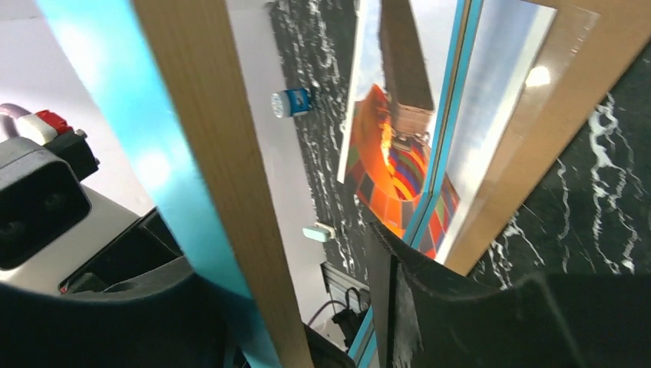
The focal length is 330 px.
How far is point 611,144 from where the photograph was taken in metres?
0.286

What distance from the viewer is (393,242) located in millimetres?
113

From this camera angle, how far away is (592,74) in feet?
0.930

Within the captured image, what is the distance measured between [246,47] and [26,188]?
2.765 feet

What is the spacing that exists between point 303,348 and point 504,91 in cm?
35.2

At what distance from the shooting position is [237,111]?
0.211ft

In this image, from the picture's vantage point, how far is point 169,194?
6.8 cm

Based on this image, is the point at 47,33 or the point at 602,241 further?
the point at 47,33

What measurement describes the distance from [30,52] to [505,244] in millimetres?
959

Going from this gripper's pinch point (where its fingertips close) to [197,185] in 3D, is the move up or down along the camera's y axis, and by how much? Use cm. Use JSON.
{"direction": "up", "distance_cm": 1.8}

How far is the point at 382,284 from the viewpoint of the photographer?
0.349ft

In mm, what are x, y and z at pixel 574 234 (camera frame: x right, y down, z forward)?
(251, 48, 333)

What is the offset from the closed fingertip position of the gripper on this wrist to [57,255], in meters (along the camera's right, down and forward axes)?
(-0.116, 0.014, 0.002)

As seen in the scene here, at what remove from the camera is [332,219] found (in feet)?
2.797

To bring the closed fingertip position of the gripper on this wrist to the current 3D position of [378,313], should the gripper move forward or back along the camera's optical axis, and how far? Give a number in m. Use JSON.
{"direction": "back", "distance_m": 0.032}

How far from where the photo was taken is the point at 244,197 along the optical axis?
72 mm

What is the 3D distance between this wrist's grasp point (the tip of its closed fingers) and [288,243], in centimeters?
80.5

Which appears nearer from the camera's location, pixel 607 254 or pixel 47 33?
pixel 607 254

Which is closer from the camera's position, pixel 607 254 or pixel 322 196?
pixel 607 254

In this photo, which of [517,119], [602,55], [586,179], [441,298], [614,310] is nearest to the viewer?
[614,310]

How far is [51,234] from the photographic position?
15.2 cm

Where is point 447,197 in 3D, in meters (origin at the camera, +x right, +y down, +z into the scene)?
(0.172, 0.014, 0.472)

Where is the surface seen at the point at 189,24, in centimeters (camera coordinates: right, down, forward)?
(-2.2, -2.6, 5.3)

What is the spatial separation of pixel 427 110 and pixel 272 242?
0.426 m

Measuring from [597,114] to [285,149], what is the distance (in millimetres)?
724

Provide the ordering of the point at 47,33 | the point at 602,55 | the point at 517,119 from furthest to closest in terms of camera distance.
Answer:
the point at 47,33 > the point at 517,119 > the point at 602,55

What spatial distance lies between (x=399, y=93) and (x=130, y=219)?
42.4 centimetres
